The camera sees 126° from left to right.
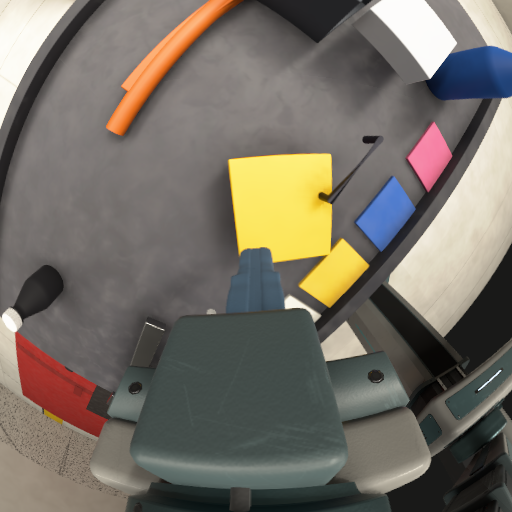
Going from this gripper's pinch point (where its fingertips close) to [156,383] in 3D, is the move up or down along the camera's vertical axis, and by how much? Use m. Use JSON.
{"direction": "down", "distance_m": 0.020}

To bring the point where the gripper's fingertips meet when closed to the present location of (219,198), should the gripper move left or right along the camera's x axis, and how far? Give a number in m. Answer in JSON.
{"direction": "left", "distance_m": 0.047}

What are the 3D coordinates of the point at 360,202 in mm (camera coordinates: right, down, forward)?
(156, -80, 318)

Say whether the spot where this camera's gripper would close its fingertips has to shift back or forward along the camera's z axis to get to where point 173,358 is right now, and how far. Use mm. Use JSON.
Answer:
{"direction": "back", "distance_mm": 130}

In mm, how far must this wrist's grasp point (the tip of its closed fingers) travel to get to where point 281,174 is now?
107

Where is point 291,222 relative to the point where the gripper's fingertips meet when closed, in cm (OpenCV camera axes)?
(3.9, -3.8, 8.3)

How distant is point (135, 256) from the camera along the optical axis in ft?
1.013

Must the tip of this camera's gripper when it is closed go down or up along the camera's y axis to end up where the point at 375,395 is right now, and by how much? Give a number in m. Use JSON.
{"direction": "down", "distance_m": 0.033}

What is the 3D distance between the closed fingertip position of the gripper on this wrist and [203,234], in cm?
16.1

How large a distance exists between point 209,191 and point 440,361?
2.666 ft

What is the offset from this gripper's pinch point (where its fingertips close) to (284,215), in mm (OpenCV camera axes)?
(30, -45, 79)

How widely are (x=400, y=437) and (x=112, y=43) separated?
42.0 cm

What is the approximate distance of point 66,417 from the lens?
185.0 cm

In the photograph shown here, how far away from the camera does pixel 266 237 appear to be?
0.255 metres

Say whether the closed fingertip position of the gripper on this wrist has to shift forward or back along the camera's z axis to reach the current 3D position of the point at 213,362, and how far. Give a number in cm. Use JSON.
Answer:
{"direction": "back", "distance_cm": 13.1}

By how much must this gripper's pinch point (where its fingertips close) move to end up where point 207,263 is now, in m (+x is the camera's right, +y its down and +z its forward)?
(-0.069, 0.009, 0.159)

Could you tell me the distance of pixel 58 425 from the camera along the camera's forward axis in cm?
193.3

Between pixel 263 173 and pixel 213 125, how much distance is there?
0.101m

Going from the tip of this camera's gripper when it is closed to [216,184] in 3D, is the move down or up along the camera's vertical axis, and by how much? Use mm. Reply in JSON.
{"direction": "up", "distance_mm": 93}

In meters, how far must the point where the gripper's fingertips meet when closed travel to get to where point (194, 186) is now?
0.165
